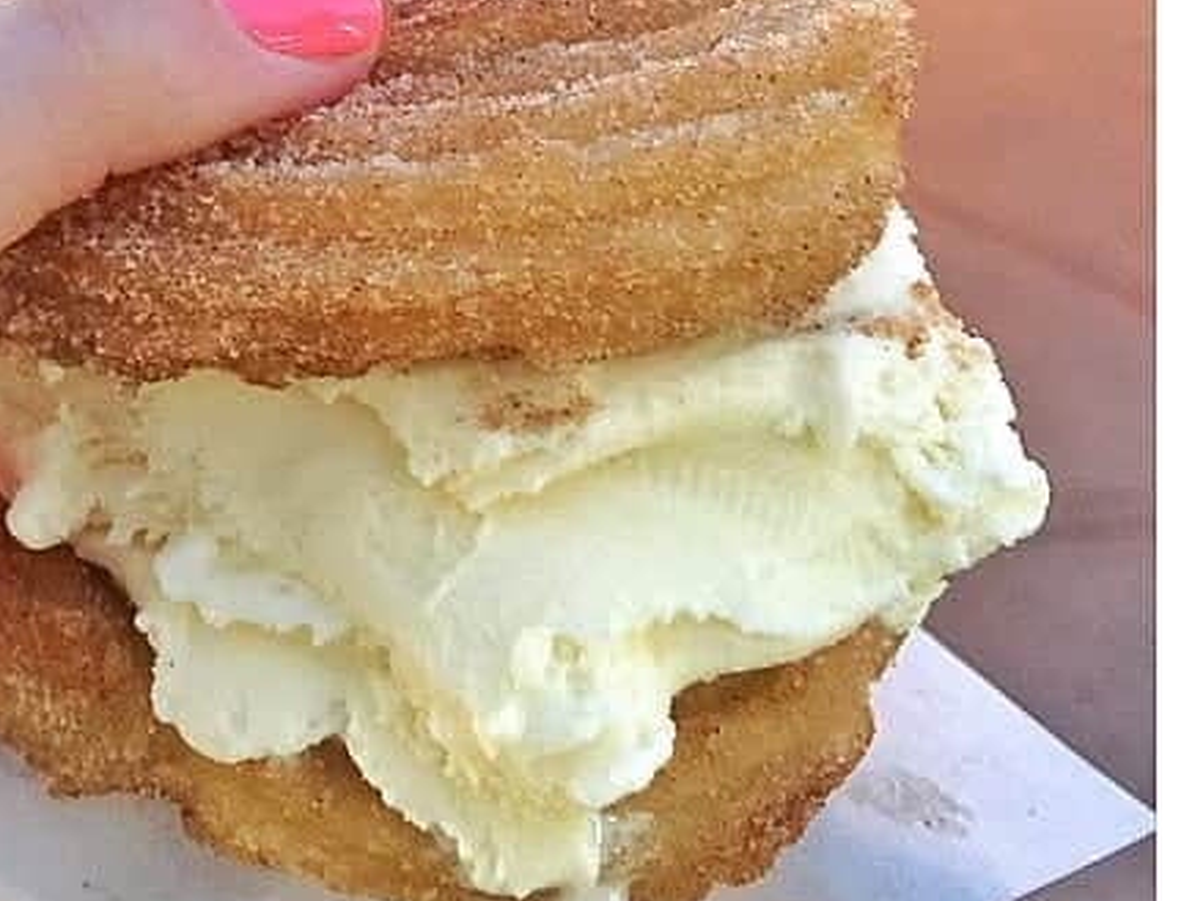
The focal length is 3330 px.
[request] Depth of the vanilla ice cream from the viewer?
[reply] The depth is 306 mm.
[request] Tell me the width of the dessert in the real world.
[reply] I'd estimate 103 mm.
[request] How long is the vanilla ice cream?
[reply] Best guess, 95 mm.
